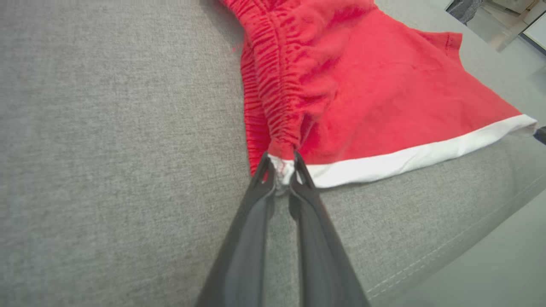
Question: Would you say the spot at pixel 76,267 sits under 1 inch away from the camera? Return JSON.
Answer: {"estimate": false}

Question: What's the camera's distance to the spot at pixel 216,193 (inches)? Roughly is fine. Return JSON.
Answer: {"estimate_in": 4}

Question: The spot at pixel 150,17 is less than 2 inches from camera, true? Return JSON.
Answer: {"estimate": false}

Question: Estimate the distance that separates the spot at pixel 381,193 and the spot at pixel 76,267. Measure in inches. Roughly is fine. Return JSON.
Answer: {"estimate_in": 6}

